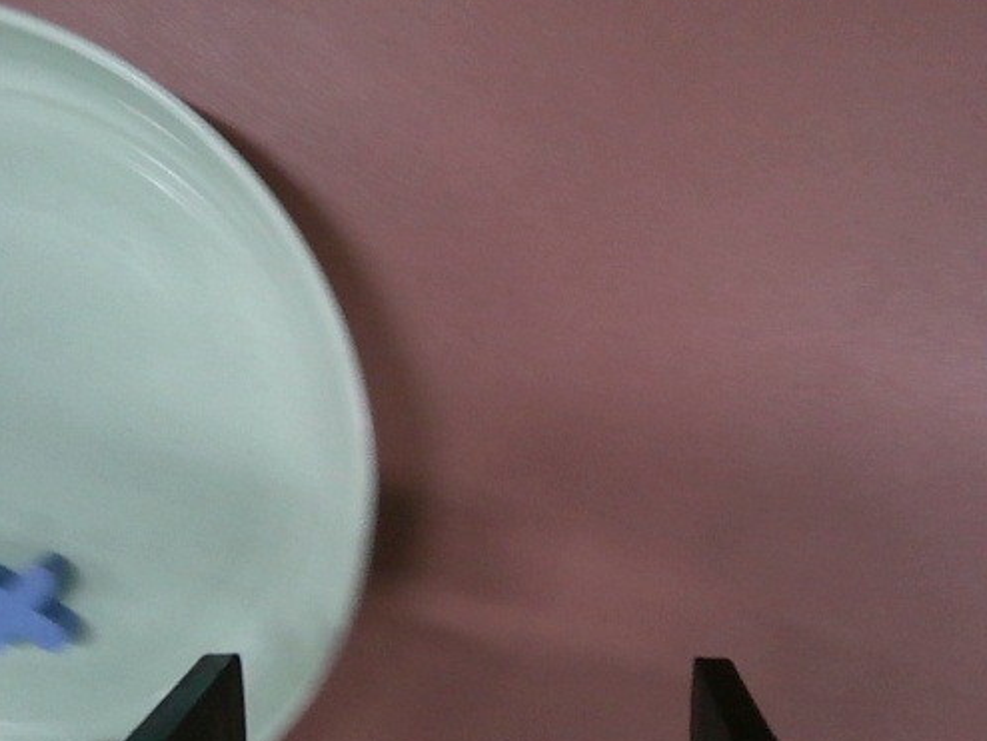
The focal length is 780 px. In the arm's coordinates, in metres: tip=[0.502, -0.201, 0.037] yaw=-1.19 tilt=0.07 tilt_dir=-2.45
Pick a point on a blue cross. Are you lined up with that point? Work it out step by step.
Blue cross: pixel (22, 610)
Spot straight below the gripper: (474, 616)
Error right in the picture ~ -0.113 m
Error up in the picture ~ 0.010 m
Picture right, in the arm's axes = (cos(yaw), sin(yaw)) = (cos(-1.19), sin(-1.19)) = (0.372, -0.928)
Picture up, in the arm's axes = (-sin(yaw), cos(yaw)) = (0.928, 0.372)
Move = error right * picture right + error up * picture up = -0.113 * (0.372, -0.928) + 0.010 * (0.928, 0.372) = (-0.033, 0.109) m
Goal = tip + move = (0.502, -0.201) + (-0.033, 0.109) = (0.469, -0.092) m
Distance to move = sqrt((-0.033)**2 + 0.109**2) = 0.114 m
Lined up (within 0.02 m)? 0.114 >= 0.02, so no
